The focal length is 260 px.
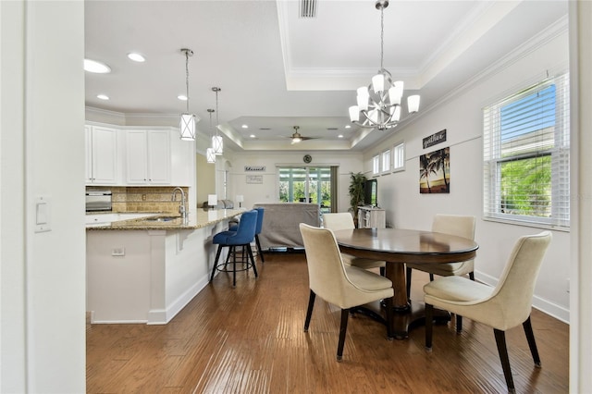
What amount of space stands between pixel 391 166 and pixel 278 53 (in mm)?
4377

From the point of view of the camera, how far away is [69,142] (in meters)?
0.90

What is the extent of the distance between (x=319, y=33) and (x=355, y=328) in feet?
9.97

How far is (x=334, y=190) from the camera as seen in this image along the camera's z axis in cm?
928

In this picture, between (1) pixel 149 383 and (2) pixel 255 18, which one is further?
(2) pixel 255 18

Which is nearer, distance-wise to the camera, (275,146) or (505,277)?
(505,277)

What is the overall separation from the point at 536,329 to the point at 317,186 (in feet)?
24.6

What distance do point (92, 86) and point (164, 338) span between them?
3389 millimetres

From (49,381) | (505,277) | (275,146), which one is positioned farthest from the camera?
(275,146)

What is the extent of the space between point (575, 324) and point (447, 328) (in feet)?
5.86

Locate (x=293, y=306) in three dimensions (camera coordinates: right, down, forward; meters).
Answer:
(-0.02, 1.14, 2.68)

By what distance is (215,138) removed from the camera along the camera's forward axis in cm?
357

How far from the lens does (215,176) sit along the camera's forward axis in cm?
707

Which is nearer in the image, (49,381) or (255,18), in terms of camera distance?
(49,381)

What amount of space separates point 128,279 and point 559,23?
4411 millimetres

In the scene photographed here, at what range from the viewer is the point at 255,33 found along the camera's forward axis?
2.38 m

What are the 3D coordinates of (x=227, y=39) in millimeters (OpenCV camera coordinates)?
(-657, -1504, 2449)

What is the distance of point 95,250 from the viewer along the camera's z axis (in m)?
2.34

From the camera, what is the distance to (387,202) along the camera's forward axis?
6449 mm

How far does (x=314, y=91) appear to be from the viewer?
3.70 meters

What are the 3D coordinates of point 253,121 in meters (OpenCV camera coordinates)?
(-1.03, -1.84, 6.28)

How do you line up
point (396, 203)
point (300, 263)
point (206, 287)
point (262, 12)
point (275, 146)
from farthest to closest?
point (275, 146) > point (396, 203) > point (300, 263) > point (206, 287) > point (262, 12)

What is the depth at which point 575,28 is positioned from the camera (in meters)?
0.70
